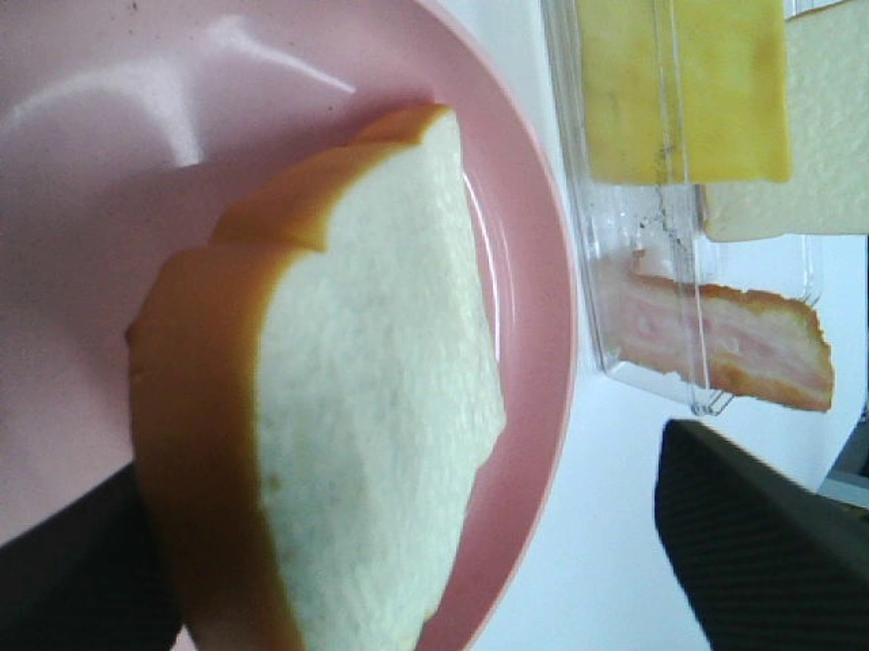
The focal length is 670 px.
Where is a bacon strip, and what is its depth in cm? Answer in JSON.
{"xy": [767, 351], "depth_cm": 23.3}
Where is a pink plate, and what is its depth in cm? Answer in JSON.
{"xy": [150, 111], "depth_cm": 14.9}
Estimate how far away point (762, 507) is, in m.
0.088
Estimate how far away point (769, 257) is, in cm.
35.2
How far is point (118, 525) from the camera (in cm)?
8.7
